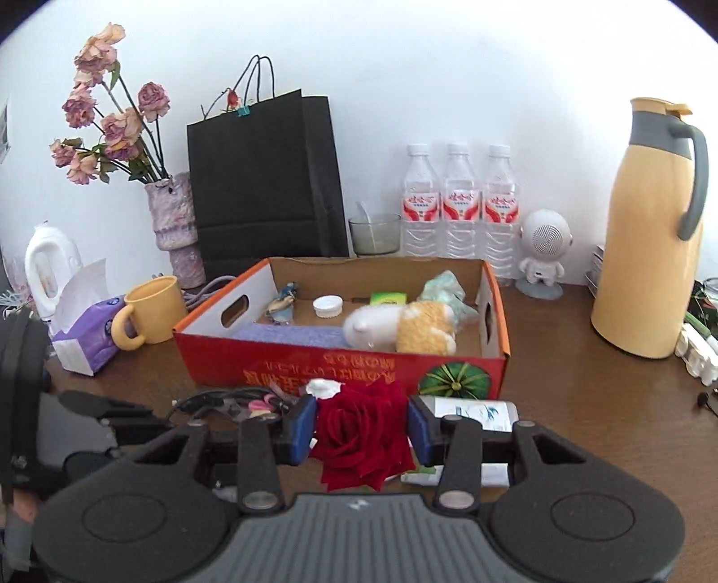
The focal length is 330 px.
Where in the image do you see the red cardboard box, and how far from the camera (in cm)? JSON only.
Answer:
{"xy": [341, 363], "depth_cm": 27.3}

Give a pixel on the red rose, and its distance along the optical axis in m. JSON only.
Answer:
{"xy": [366, 437], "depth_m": 0.121}

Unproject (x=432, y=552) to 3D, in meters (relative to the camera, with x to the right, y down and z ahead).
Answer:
(0.011, 0.036, 0.043)

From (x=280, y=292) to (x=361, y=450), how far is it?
0.424 m

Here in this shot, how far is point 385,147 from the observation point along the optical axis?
50.0 centimetres

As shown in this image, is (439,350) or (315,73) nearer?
(439,350)

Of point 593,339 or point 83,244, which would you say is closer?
point 593,339

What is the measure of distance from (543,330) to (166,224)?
0.672m

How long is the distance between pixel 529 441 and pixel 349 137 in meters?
0.556

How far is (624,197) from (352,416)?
1.293ft

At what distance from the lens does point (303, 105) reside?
39.5 cm

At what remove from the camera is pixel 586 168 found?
0.409 m

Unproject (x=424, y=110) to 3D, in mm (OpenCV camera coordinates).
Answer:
(103, -339, 450)

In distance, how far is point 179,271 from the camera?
622mm

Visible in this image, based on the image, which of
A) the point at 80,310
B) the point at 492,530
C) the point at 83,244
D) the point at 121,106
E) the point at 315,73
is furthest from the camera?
the point at 83,244

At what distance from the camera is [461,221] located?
1.553 feet

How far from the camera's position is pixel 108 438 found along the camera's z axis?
158mm

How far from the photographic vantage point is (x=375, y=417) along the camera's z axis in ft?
0.415

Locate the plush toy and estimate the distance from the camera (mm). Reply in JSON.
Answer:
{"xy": [400, 330], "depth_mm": 329}

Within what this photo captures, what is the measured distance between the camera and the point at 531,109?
1.291 feet
